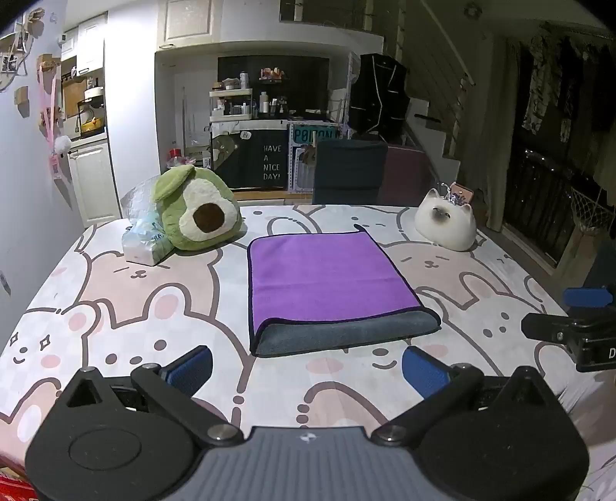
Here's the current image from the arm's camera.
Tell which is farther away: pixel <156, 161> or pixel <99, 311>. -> Pixel <156, 161>.
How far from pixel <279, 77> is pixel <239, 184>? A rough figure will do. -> 0.9 metres.
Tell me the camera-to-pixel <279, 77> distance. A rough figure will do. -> 1.8 metres.
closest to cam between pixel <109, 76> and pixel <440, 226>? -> Pixel <440, 226>.
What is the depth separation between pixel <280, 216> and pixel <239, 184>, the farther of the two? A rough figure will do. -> 1.5 metres.
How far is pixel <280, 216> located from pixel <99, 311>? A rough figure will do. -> 0.5 metres.
